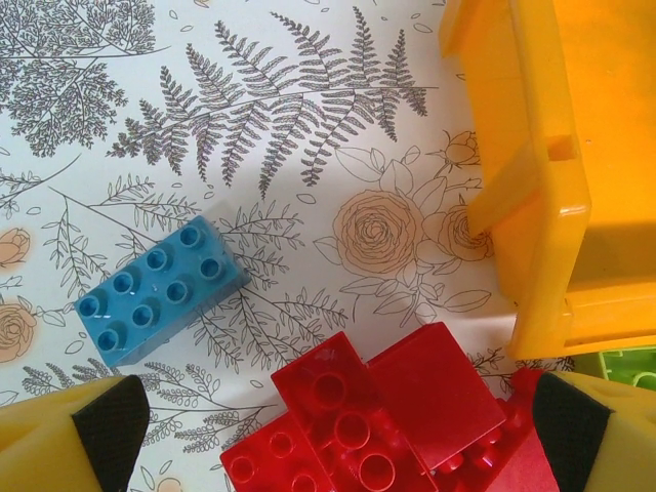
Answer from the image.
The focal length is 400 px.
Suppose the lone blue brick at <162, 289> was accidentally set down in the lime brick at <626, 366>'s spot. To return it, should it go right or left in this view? left
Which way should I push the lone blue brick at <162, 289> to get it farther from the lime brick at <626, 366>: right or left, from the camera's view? left
